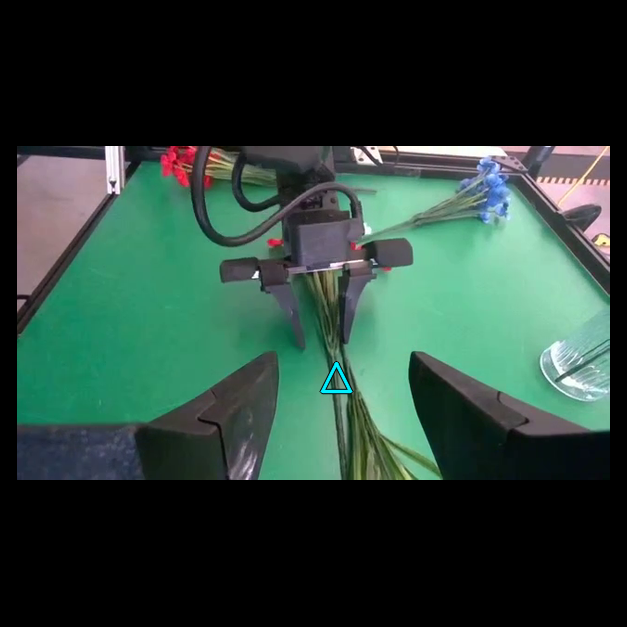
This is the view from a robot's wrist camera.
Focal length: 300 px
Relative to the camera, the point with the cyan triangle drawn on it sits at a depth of 0.301m.
